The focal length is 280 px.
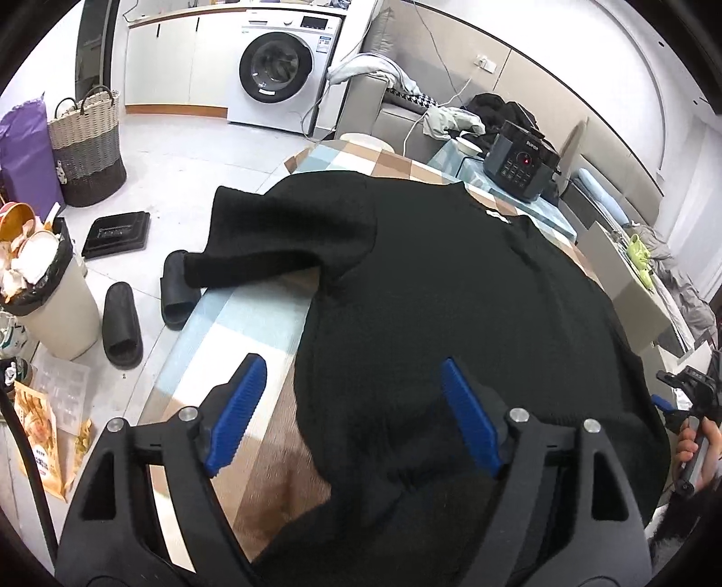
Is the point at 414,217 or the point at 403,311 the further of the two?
the point at 414,217

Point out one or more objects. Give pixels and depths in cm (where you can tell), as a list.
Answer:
- woven basket [87,145]
- black cooker [523,167]: 90.8 cm
- full bin [50,289]
- black knit sweater [451,289]: 31.4 cm

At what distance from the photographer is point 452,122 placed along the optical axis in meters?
1.49

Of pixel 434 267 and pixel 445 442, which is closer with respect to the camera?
pixel 445 442

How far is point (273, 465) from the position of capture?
173 mm

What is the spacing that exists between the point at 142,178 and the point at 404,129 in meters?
1.71

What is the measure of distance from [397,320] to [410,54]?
2839 mm

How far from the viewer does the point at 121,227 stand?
89.4 centimetres

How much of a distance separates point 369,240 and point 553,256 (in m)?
0.44

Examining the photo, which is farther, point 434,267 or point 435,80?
point 435,80

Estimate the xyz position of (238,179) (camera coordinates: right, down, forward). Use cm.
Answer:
(-67.0, -62.7, 144.0)

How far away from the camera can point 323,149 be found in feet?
1.84

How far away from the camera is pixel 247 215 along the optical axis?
300 mm

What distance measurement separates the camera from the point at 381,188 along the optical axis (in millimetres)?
429

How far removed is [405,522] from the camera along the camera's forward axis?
143 millimetres

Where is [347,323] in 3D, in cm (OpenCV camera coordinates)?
(-0.5, 3.3, 25.0)

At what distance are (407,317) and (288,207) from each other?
7.02 inches

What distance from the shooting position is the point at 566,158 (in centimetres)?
245.6
